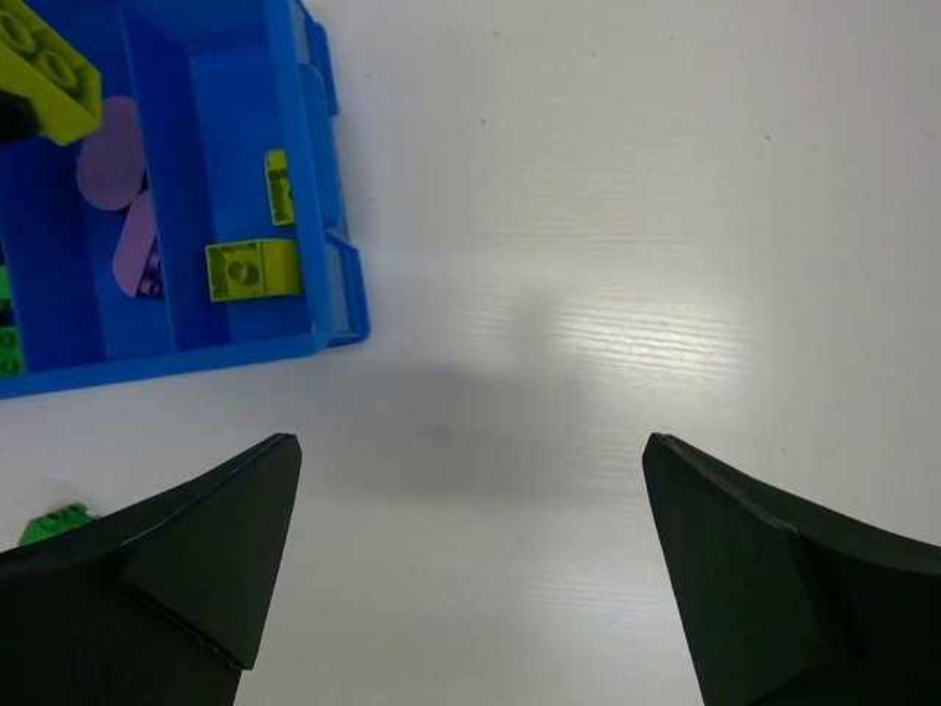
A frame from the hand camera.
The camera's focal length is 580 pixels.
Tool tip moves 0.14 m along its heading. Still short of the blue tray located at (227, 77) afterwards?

Yep.

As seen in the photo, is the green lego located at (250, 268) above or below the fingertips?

Above.

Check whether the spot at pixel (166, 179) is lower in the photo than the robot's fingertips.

Nope.

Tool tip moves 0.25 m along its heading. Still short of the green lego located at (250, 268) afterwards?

Nope.

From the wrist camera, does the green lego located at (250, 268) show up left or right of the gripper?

Left.

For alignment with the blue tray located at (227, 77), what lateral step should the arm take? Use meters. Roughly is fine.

0.15 m to the left.

